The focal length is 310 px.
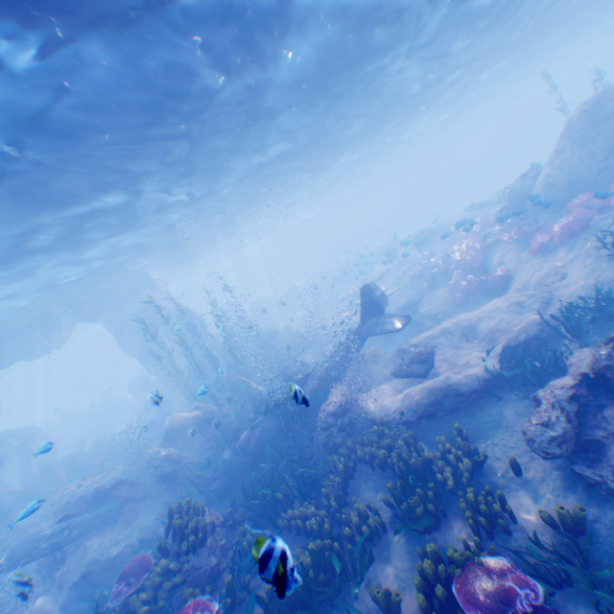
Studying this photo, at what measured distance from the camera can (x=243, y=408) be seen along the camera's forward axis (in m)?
14.7

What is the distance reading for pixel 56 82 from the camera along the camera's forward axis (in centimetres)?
766

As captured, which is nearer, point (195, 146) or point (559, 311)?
point (559, 311)

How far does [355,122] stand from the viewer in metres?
21.9

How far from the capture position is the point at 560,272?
38.3ft

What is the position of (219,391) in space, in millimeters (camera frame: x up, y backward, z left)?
(-4429, -16016, 4579)

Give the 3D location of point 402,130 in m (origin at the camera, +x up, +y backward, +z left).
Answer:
(18.32, -31.95, -9.94)

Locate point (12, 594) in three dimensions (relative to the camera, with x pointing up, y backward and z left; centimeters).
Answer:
(-544, -581, 557)

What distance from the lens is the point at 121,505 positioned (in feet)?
42.9

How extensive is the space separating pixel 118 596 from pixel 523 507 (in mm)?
8955

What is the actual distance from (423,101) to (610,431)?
1110 inches

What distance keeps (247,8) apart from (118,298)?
89.6 feet

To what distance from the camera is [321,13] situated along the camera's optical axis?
10.1 meters

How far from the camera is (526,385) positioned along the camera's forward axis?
8430 mm

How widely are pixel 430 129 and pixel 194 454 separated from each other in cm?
4342

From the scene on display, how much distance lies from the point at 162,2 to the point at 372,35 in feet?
30.6

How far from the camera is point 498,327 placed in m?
11.0

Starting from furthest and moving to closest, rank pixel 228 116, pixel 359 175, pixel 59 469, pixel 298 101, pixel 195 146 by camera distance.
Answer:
pixel 359 175 → pixel 59 469 → pixel 298 101 → pixel 195 146 → pixel 228 116

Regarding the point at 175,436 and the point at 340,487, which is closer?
the point at 340,487

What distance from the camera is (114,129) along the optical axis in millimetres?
10305

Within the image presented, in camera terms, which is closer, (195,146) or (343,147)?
(195,146)

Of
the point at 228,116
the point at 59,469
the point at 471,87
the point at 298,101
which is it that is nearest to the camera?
the point at 228,116

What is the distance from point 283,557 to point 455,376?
7.92 meters
